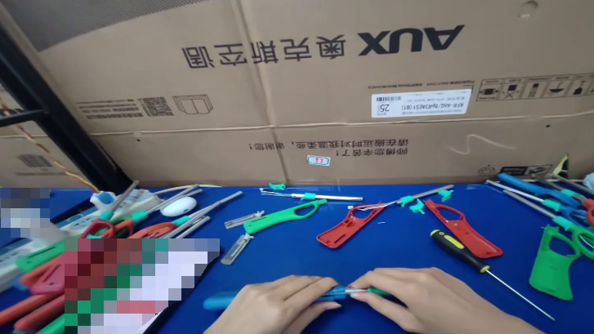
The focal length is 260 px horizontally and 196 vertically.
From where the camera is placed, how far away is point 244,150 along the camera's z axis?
517 mm

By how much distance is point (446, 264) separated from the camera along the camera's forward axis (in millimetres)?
300

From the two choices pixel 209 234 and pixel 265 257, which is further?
pixel 209 234

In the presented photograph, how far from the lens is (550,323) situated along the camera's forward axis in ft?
0.730

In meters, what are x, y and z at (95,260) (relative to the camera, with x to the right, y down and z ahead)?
(-0.272, 0.170, 0.395)

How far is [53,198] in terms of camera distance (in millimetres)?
676

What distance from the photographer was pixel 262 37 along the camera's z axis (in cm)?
37.5

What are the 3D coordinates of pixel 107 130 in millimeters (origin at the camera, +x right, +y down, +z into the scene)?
(-346, -88, 543)

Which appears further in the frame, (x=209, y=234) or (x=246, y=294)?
(x=209, y=234)

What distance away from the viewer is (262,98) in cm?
43.6

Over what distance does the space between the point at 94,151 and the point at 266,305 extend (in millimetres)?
550

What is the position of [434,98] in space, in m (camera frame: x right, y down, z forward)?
(0.210, -0.137, 0.376)

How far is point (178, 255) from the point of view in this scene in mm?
489

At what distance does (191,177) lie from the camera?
0.602 metres

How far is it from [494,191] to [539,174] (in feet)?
0.358

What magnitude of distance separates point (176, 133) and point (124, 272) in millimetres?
307

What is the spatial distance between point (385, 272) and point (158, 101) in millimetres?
481

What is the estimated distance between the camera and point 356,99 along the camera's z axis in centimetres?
40.1

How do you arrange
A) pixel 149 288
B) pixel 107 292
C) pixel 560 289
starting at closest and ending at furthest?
pixel 560 289 → pixel 107 292 → pixel 149 288

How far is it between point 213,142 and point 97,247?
26.9 cm

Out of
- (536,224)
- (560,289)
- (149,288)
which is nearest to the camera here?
(560,289)

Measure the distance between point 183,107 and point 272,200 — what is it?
0.262 meters
